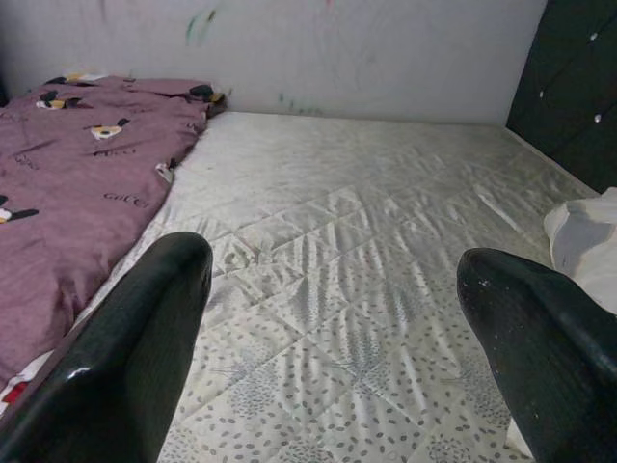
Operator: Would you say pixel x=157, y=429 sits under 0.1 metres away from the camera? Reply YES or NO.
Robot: YES.
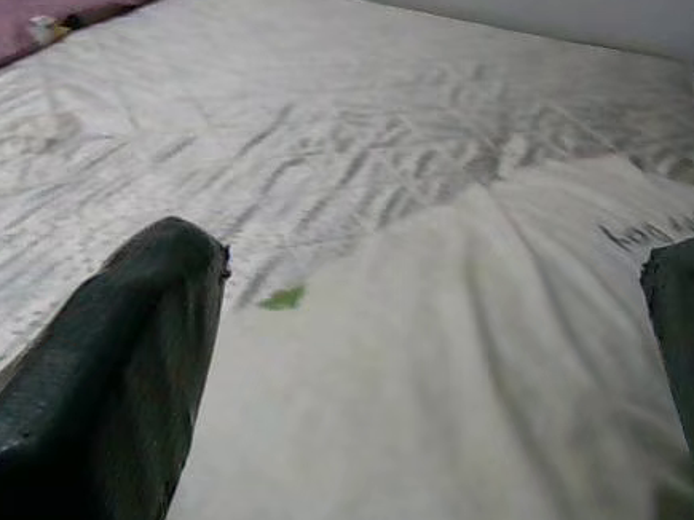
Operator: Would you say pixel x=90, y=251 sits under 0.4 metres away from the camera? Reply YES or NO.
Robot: NO.
